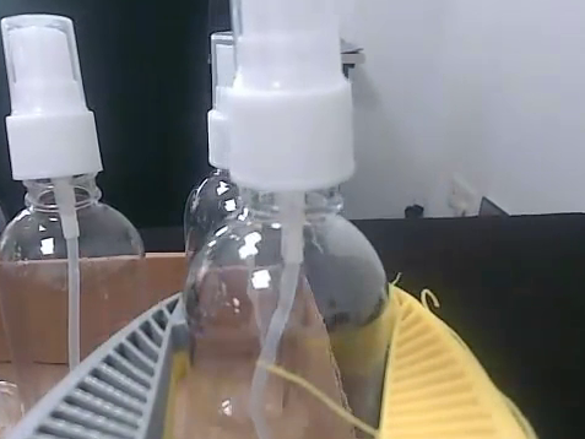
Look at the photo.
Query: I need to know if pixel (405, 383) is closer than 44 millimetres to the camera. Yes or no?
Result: no
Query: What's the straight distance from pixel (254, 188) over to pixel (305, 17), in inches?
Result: 1.2
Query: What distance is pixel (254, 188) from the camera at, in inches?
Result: 4.0
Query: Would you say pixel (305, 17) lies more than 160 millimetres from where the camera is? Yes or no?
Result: no
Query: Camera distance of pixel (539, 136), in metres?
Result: 1.110
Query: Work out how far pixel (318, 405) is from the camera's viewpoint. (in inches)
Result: 4.2
